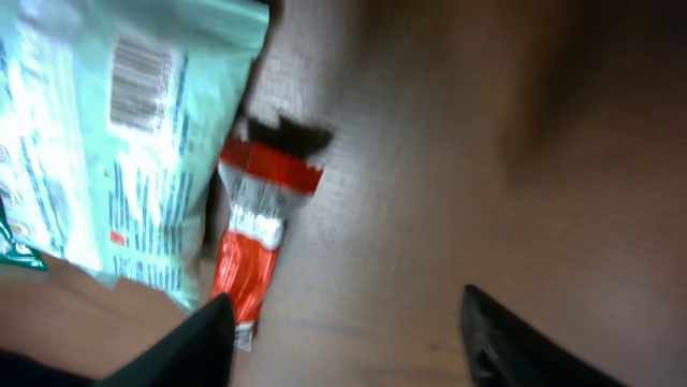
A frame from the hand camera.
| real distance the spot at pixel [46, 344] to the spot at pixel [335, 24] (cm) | 32.7 |
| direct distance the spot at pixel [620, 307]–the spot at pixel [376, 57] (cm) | 14.6 |
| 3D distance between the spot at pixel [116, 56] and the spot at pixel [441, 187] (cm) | 10.3 |
